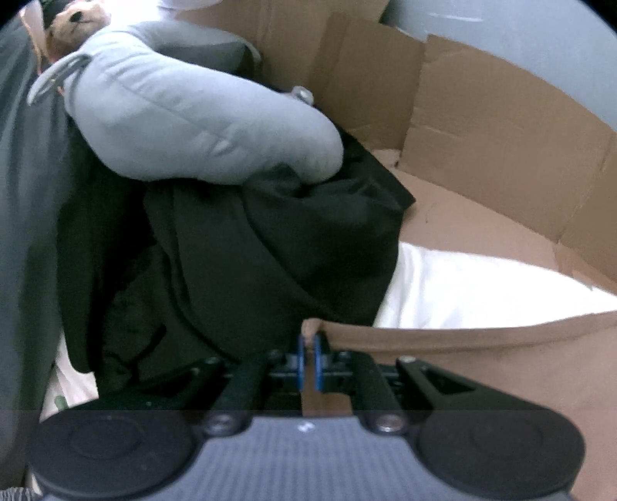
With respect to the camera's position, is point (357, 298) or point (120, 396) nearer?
point (120, 396)

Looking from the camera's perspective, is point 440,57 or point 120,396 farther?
point 440,57

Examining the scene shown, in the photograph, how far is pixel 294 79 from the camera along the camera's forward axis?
0.320 meters

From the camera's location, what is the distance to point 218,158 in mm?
160

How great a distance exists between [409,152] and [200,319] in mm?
365

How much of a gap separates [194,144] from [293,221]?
0.254ft

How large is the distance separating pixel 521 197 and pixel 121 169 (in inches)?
19.29

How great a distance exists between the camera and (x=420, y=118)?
32.2 cm

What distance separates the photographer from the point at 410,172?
15.46 inches

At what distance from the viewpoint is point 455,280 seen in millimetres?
257

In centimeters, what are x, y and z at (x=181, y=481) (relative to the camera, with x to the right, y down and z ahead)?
(-2.2, 3.8, 3.7)

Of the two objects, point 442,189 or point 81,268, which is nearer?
point 81,268

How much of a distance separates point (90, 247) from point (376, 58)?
362 millimetres

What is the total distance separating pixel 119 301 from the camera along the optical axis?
0.568ft

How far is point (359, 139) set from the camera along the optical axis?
388 mm

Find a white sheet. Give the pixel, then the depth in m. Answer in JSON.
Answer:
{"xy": [463, 293], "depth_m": 0.249}

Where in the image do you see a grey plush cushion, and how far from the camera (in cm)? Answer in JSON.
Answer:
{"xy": [193, 123], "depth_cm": 14.1}

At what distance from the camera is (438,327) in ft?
0.752

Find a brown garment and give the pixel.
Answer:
(482, 358)

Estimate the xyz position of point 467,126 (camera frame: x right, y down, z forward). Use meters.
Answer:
(0.219, -0.196, 0.298)
